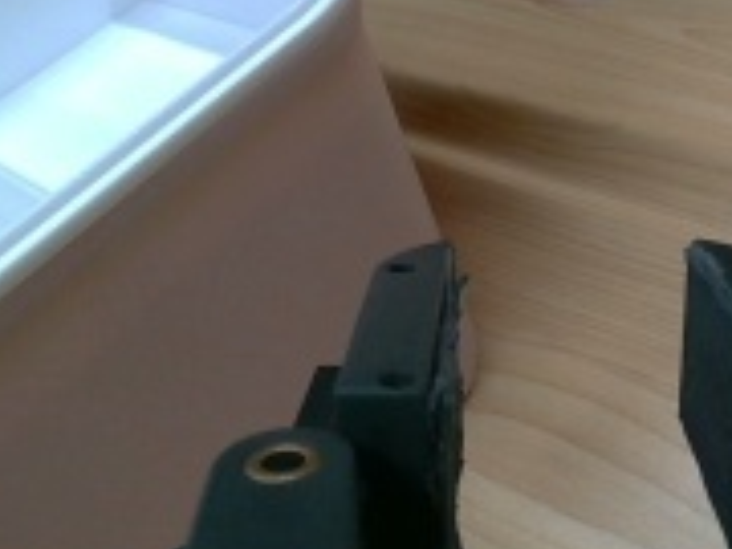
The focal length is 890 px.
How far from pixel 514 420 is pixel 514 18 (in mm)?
207

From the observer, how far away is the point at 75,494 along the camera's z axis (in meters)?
0.17

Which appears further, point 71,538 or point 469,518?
point 469,518

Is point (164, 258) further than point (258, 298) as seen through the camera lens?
No

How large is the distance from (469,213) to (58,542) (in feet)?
0.59

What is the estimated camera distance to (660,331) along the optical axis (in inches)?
9.82

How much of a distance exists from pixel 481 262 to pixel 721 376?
20.9cm

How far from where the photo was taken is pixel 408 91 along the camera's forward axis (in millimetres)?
372

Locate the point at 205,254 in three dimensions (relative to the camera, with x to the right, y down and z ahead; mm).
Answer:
(-29, -4, 170)

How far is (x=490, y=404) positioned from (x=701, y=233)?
0.285ft

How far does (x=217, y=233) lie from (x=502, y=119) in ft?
0.64

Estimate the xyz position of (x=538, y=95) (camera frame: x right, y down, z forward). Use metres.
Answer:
(0.069, -0.071, 0.342)

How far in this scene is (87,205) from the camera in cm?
14.9

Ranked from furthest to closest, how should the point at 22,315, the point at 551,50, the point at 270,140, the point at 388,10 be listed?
the point at 388,10, the point at 551,50, the point at 270,140, the point at 22,315

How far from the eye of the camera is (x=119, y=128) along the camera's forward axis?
21.6 centimetres

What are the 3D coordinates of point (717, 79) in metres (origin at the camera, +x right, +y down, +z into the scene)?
(0.131, -0.073, 0.312)

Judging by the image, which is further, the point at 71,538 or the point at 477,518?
the point at 477,518

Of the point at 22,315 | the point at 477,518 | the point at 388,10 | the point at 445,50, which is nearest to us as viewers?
the point at 22,315

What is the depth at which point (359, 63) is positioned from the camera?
0.18 meters

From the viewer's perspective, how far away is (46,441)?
0.530 ft

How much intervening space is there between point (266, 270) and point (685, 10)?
246mm

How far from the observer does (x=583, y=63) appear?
0.34 metres

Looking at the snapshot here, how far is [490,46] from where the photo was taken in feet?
1.23
